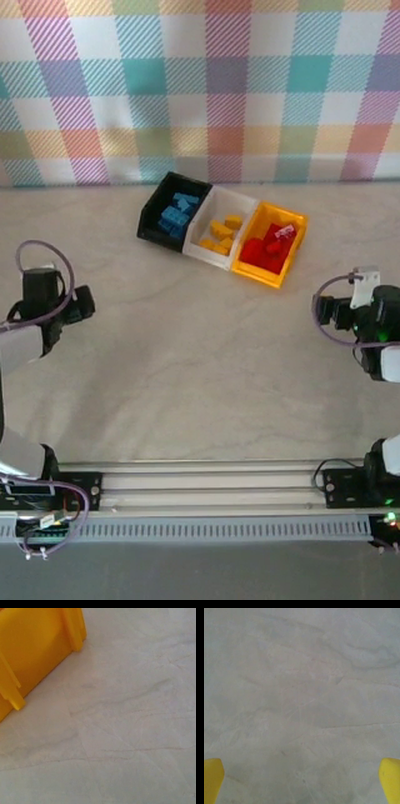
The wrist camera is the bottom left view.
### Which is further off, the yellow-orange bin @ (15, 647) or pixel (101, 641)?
Pixel (101, 641)

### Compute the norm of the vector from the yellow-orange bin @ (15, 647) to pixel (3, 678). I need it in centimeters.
2.6 centimeters

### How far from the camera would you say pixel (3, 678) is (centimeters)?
17.4 centimeters

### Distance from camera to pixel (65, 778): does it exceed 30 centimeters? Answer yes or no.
No

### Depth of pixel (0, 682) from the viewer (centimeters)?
17.4 centimeters

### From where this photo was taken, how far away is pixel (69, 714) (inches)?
7.7 inches

